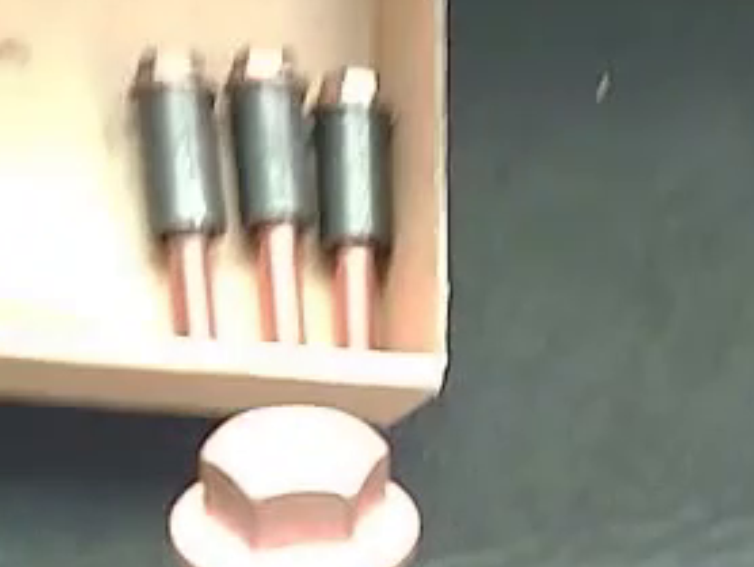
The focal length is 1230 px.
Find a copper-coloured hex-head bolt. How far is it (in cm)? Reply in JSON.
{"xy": [269, 131], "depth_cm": 28.3}
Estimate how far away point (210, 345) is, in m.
0.24
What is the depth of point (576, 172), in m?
0.33
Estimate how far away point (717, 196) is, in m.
0.35
